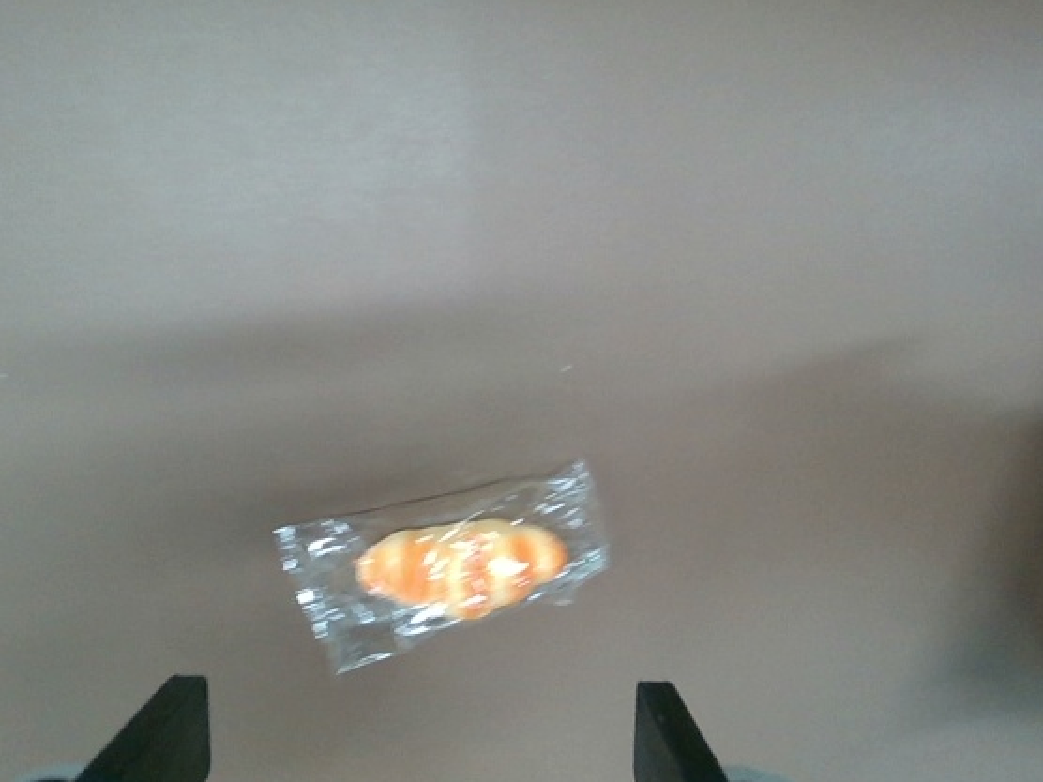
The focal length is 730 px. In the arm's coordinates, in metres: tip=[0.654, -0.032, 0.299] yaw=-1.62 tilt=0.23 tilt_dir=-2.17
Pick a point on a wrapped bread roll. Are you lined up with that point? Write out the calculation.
Wrapped bread roll: pixel (447, 563)
Where the gripper would land: (353, 372)
Error right in the picture ≈ 0.052 m
Error up in the picture ≈ -0.125 m
Picture right, in the arm's axes = (cos(yaw), sin(yaw)) = (cos(-1.62), sin(-1.62)) = (-0.049, -0.999)
Picture up, in the arm's axes = (-sin(yaw), cos(yaw)) = (0.999, -0.049)
Move = error right * picture right + error up * picture up = 0.052 * (-0.049, -0.999) + (-0.125) * (0.999, -0.049) = (-0.127, -0.046) m
New position = tip + move = (0.654, -0.032) + (-0.127, -0.046) = (0.527, -0.078) m
Length of the move = sqrt((-0.127)^2 + (-0.046)^2) = 0.135 m
Lined up (within 0.02 m)? 0.135 >= 0.02, so no
